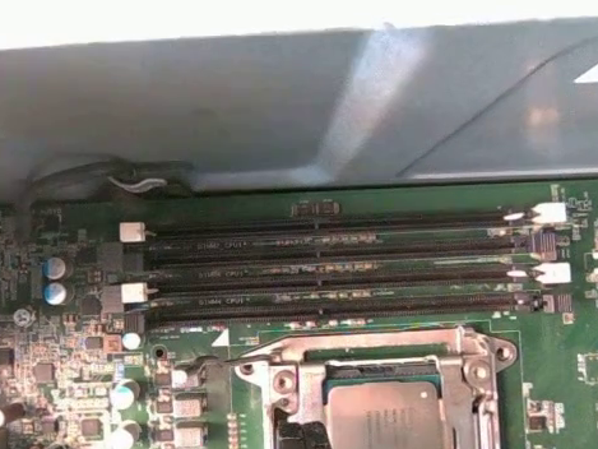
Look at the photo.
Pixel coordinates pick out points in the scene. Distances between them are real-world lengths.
The Euclidean distance from point (x=357, y=116) to point (x=576, y=425) measures 15.1 cm.
The camera sees point (x=47, y=439) at a depth of 17.6 cm.
Between point (x=357, y=114) and point (x=135, y=263), the distance is 9.3 cm.
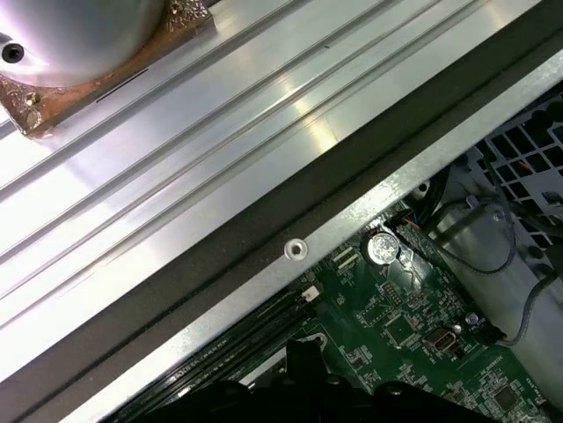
The Euclidean distance from point (x=208, y=27) to point (x=442, y=356) measures 28.2 cm.
The camera sees point (x=200, y=246) at a depth of 7.3 cm.
Between point (x=542, y=369) and point (x=203, y=188), the distance is 26.6 cm.
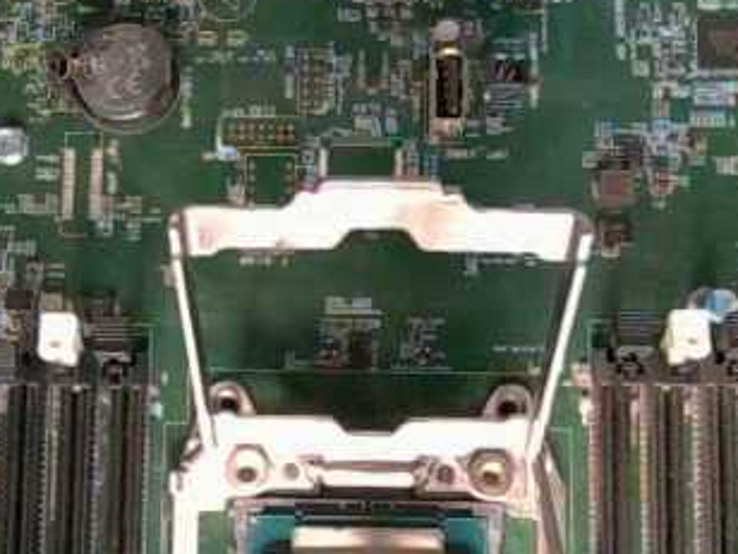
The Euclidean distance from point (x=681, y=152) to point (x=698, y=476) measures 6.4 cm.
The camera sees point (x=698, y=476) at a depth of 18.4 cm.
Between point (x=676, y=128) and point (x=648, y=176), the distance is 1.2 cm.
